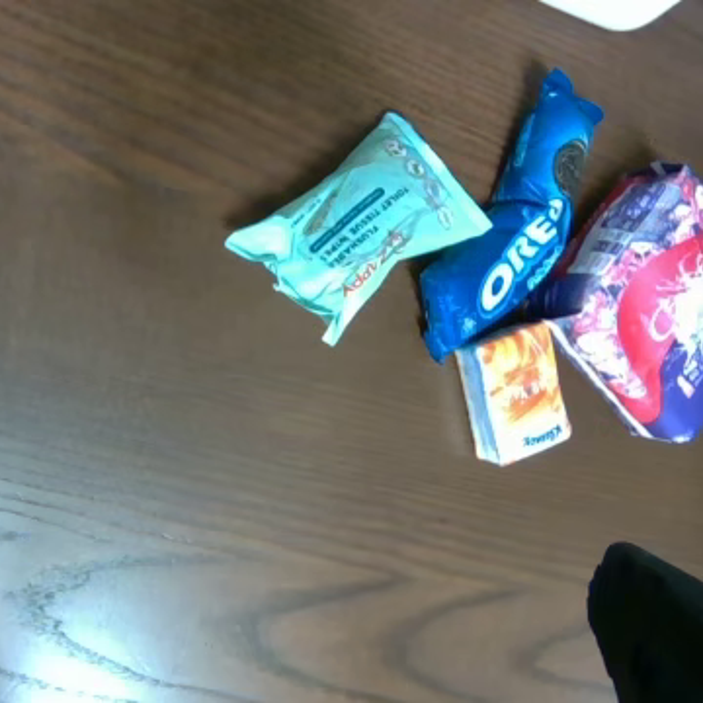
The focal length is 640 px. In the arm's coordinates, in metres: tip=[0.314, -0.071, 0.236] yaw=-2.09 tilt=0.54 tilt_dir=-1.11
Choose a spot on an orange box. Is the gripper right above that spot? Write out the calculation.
Orange box: pixel (518, 413)
Going straight down, the gripper lands at: (131, 410)
Offset right in the image ≈ 0.213 m
Offset up in the image ≈ -0.002 m
Image right, in the arm's axes = (cos(yaw), sin(yaw)) = (cos(-2.09), sin(-2.09)) = (-0.496, -0.868)
Image up, in the arm's axes = (-sin(yaw), cos(yaw)) = (0.868, -0.496)
Move = offset right · image right + offset up · image up = 0.213 · (-0.496, -0.868) + (-0.002) · (0.868, -0.496) = (-0.107, -0.184) m
New position = tip + move = (0.314, -0.071) + (-0.107, -0.184) = (0.207, -0.255) m
Distance to move = √((-0.107)² + (-0.184)²) = 0.213 m
Lined up (within 0.02 m)? 0.213 ≥ 0.02, so no
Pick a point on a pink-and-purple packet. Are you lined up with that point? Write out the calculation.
Pink-and-purple packet: pixel (661, 303)
Going straight down, the gripper lands at: (131, 410)
Offset right in the image ≈ 0.281 m
Offset up in the image ≈ 0.060 m
Image right, in the arm's axes = (cos(yaw), sin(yaw)) = (cos(-2.09), sin(-2.09)) = (-0.496, -0.868)
Image up, in the arm's axes = (-sin(yaw), cos(yaw)) = (0.868, -0.496)
Move = offset right · image right + offset up · image up = 0.281 · (-0.496, -0.868) + 0.060 · (0.868, -0.496) = (-0.087, -0.274) m
New position = tip + move = (0.314, -0.071) + (-0.087, -0.274) = (0.227, -0.345) m
Distance to move = √((-0.087)² + (-0.274)²) = 0.287 m
Lined up (within 0.02 m)? 0.287 ≥ 0.02, so no
